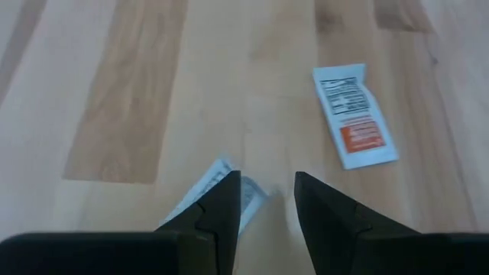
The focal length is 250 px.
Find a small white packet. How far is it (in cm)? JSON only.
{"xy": [365, 146], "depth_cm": 13.7}
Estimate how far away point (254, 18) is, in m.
0.167
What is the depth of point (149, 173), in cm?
12.6
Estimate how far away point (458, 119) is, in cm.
14.8
